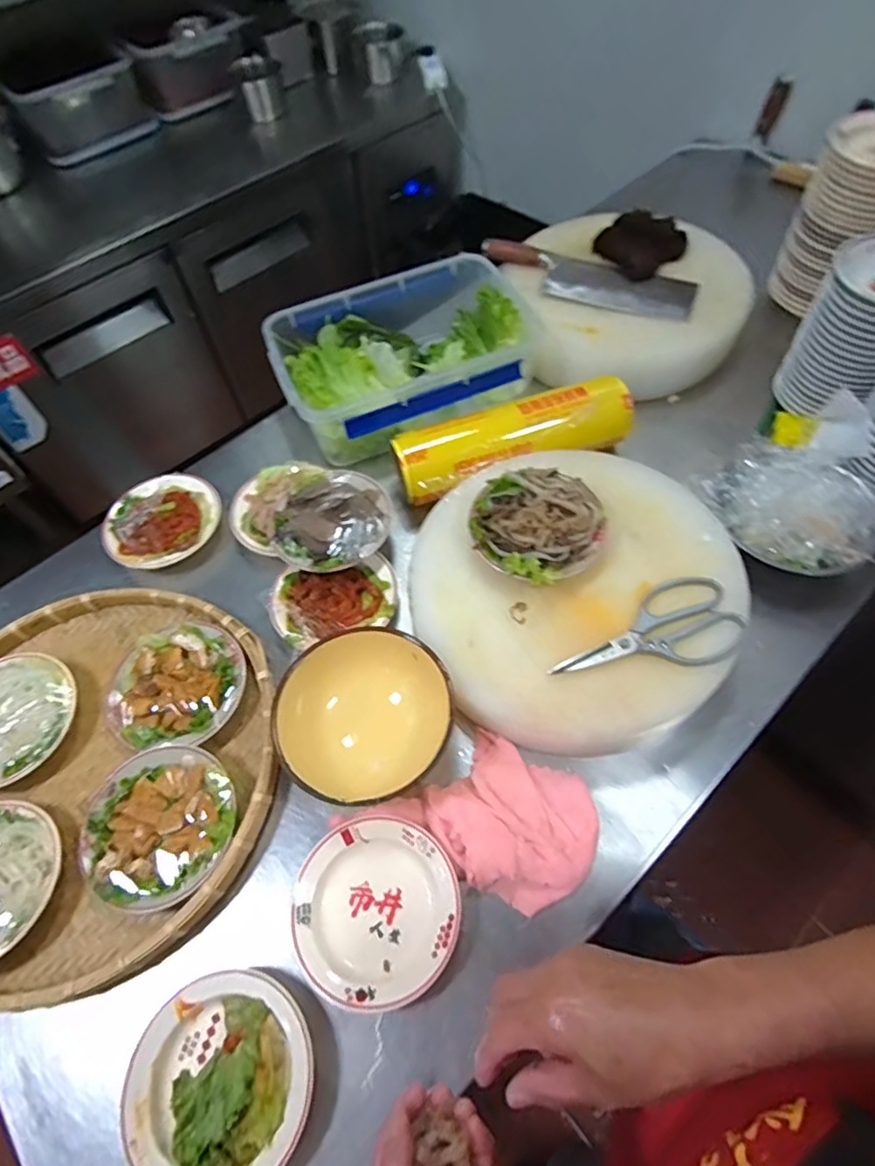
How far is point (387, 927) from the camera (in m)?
0.54
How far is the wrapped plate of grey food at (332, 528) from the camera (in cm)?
75.9
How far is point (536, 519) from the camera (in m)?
0.65
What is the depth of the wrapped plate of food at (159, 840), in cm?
60.2
